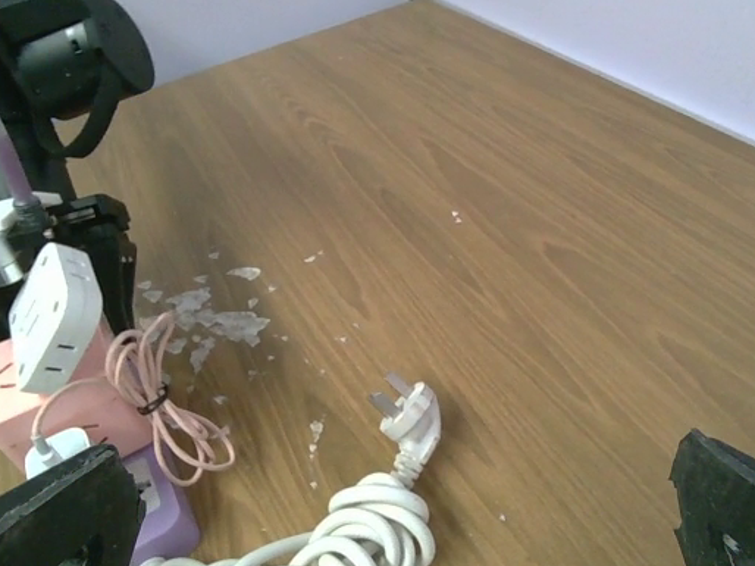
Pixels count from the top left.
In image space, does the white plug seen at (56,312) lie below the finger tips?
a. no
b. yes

a. no

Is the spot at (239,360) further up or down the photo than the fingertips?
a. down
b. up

b. up

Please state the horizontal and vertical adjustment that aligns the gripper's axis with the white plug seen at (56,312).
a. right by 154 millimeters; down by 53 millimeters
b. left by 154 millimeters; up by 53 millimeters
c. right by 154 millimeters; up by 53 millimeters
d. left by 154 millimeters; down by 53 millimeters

d. left by 154 millimeters; down by 53 millimeters

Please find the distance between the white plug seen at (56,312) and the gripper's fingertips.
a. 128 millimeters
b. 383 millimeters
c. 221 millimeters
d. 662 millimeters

c. 221 millimeters

